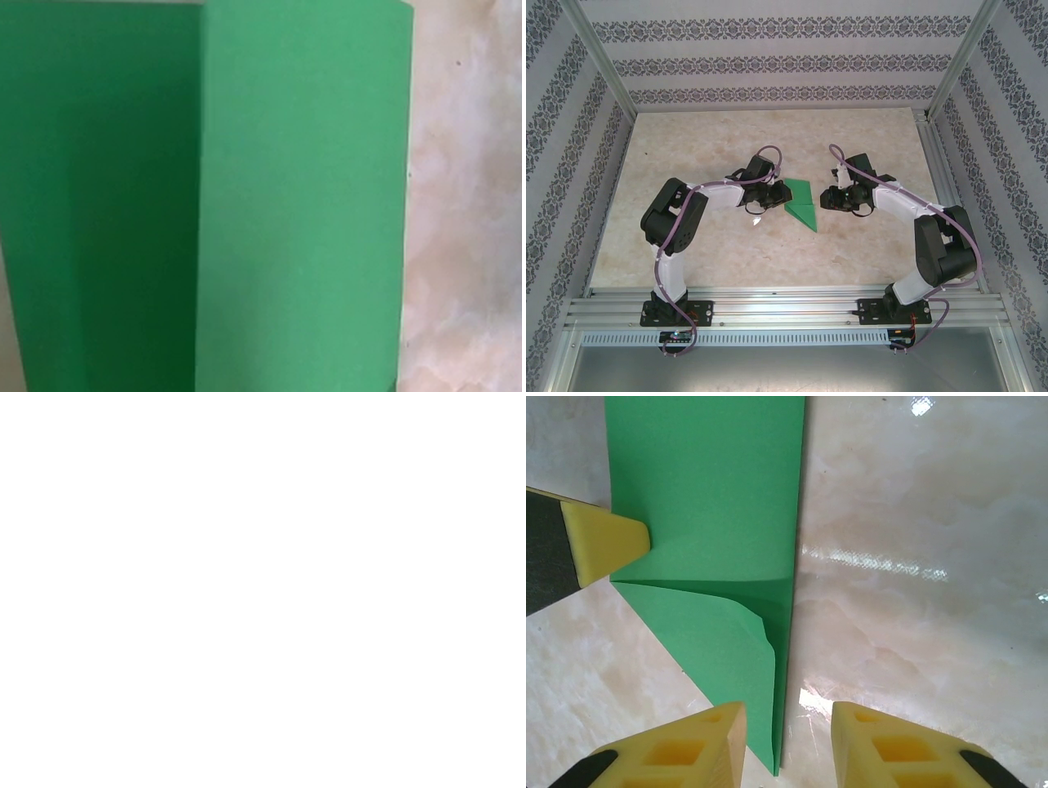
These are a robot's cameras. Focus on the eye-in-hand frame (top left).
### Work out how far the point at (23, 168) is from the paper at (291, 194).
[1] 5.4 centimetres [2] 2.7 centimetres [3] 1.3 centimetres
[1] 5.4 centimetres

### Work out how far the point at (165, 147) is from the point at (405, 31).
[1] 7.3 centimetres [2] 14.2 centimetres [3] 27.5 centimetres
[1] 7.3 centimetres

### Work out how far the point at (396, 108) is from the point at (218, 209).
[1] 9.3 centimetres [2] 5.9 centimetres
[2] 5.9 centimetres

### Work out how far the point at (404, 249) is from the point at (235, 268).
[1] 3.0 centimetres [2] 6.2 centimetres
[2] 6.2 centimetres

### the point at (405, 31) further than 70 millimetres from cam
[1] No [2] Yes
[2] Yes

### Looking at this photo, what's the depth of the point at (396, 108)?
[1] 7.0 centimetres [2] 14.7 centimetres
[2] 14.7 centimetres

